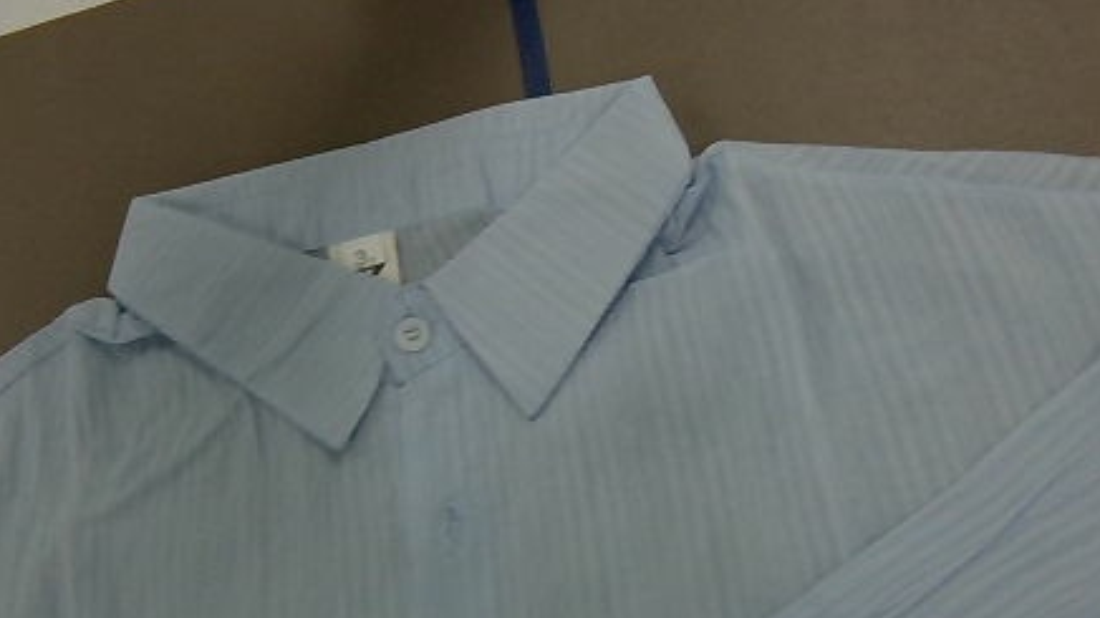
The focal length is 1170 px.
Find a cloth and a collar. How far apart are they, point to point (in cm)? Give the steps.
Cloth: pixel (768, 548), depth ~ 35.0 cm
Collar: pixel (584, 170), depth ~ 41.2 cm
Offset in the image plane ~ 13.2 cm
Depth offset = 41.2 - 35.0 = 6.2 cm
Distance = sqrt(offset in the image plane**2 + depth offset**2) = sqrt(13.2**2 + 6.2**2) = 14.6 cm
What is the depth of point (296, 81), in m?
0.461
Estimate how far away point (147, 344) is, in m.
0.435
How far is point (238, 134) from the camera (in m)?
0.459
